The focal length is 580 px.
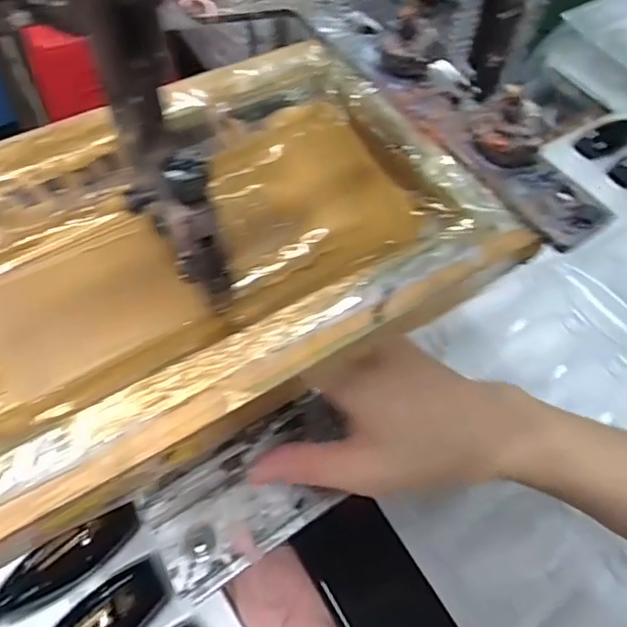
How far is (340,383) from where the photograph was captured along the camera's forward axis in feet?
0.92

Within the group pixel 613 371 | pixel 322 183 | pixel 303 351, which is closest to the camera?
pixel 303 351

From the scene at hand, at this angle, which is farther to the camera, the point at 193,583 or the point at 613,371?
the point at 613,371

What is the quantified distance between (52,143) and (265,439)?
18.3 centimetres

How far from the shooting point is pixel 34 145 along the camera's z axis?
0.813 feet

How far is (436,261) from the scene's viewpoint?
0.728 feet

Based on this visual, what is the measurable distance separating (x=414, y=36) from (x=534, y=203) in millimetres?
101

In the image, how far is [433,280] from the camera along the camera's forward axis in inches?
8.60

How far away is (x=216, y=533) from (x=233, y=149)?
202mm

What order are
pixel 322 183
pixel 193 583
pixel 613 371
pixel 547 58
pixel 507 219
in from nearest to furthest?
pixel 507 219 < pixel 322 183 < pixel 193 583 < pixel 613 371 < pixel 547 58

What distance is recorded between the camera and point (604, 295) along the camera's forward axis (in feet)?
1.82

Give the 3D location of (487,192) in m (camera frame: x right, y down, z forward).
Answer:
(0.074, -0.052, 0.238)

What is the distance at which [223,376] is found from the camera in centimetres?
19.8

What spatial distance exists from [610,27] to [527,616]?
72.4cm

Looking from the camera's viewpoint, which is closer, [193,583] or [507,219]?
[507,219]

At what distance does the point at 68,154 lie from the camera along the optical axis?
246mm

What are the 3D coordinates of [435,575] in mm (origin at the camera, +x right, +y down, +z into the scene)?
(86, 177, 438)

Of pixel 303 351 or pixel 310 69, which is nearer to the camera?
pixel 303 351

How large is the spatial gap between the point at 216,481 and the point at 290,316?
14.3 cm

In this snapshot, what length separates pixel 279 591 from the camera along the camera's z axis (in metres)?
0.44

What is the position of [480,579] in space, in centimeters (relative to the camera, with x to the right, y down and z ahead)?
(11.6, 17.9, 43.7)

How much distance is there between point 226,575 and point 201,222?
21.5 centimetres

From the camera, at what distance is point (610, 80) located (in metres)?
0.71
